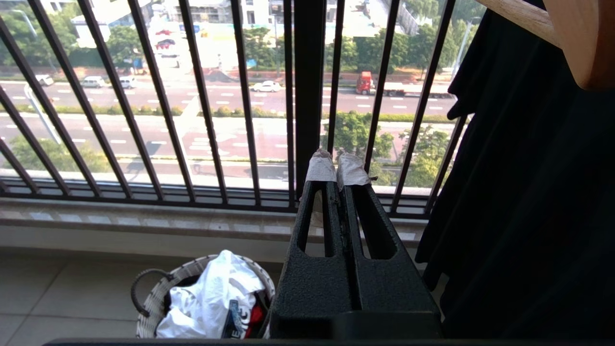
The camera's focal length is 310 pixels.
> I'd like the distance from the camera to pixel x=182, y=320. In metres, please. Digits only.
0.771
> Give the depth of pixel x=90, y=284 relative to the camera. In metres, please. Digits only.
1.277
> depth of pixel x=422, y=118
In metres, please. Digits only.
0.926
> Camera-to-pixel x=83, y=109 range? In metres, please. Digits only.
0.962
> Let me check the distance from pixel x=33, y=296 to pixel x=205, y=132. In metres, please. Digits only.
1.004
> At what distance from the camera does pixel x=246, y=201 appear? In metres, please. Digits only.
1.193
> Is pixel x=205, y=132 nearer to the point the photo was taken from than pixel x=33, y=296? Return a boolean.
True
